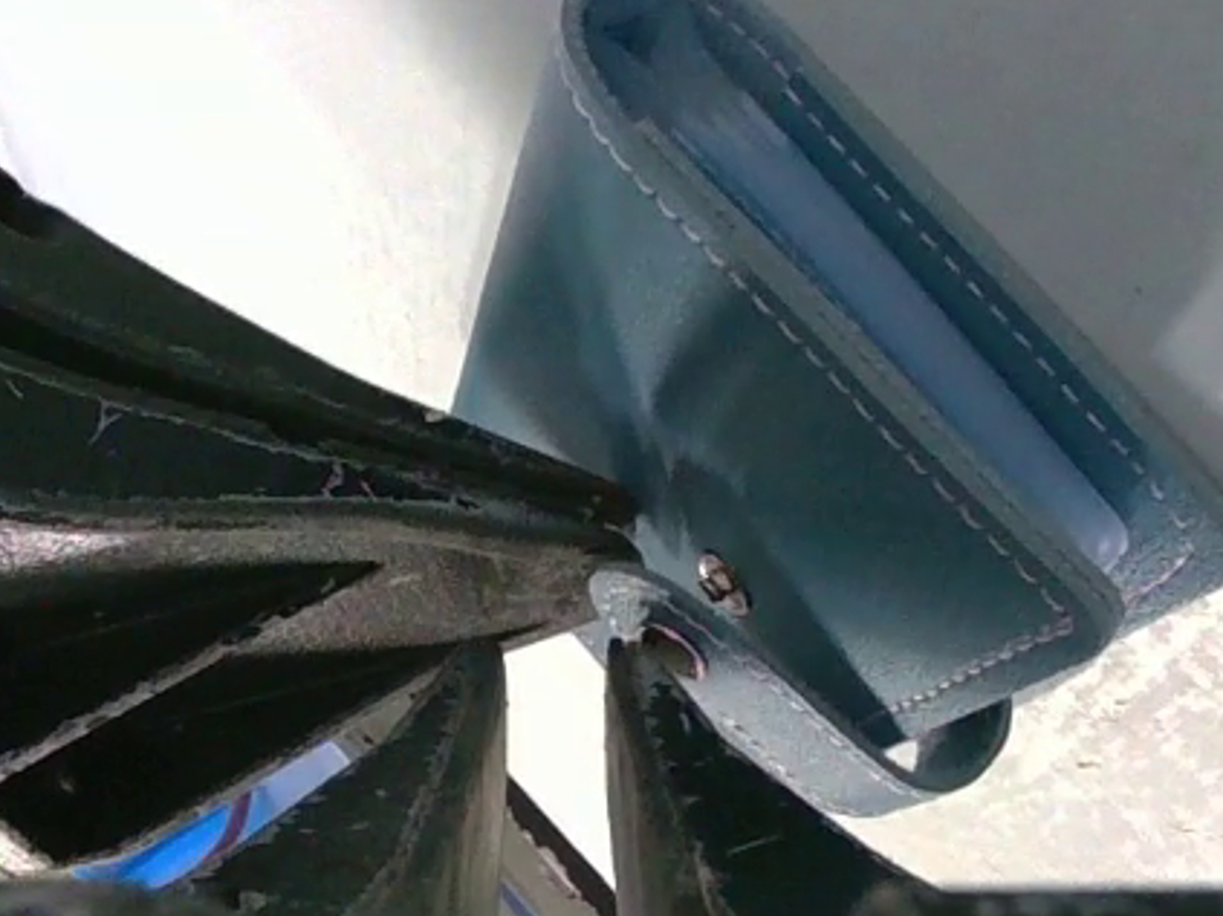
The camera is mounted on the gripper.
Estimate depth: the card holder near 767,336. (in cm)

11.1 centimetres

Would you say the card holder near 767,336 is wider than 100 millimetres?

no

